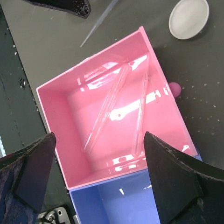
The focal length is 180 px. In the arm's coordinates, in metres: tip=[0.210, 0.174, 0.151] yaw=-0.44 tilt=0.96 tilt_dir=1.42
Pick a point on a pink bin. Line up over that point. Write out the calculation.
Pink bin: pixel (66, 107)
Spot straight below the gripper: (134, 129)
Offset right in the image ~ -0.115 m
Offset up in the image ~ 0.034 m
Image right, in the arm's axes = (cos(yaw), sin(yaw)) = (cos(-0.44), sin(-0.44)) = (0.905, -0.426)
Image up, in the arm's axes = (-sin(yaw), cos(yaw)) = (0.426, 0.905)
Move = offset right * image right + offset up * image up = -0.115 * (0.905, -0.426) + 0.034 * (0.426, 0.905) = (-0.090, 0.080) m
Target = tip + move = (0.210, 0.174) + (-0.090, 0.080) = (0.120, 0.254) m
Length of the move = sqrt((-0.090)**2 + 0.080**2) = 0.120 m
Already lined up (within 0.02 m)? 0.120 >= 0.02, so no
